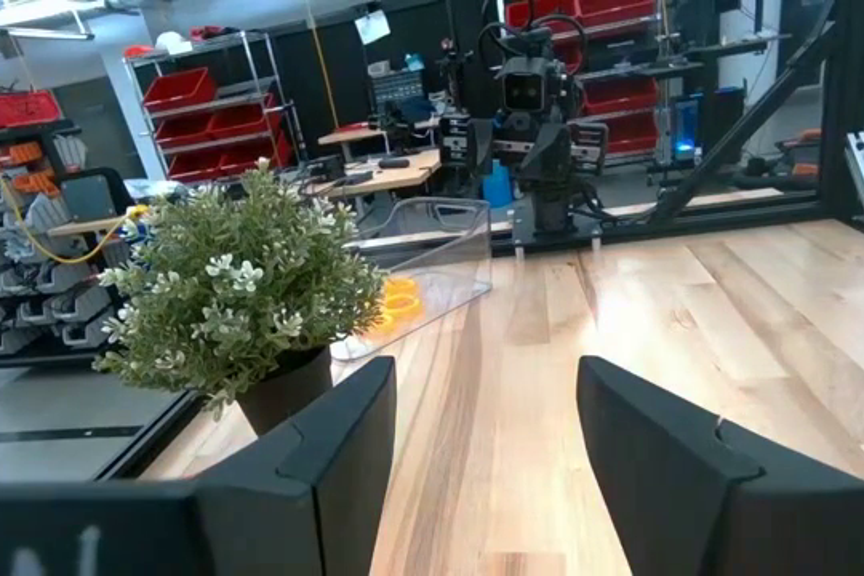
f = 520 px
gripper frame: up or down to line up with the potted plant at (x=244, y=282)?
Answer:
Down.
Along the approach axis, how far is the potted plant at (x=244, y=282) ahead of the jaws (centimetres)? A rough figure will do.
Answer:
20 cm.
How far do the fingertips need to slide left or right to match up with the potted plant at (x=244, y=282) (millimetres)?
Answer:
Left by 131 mm.
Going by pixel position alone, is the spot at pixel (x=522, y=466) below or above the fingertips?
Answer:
Below.
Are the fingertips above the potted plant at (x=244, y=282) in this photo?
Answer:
No.
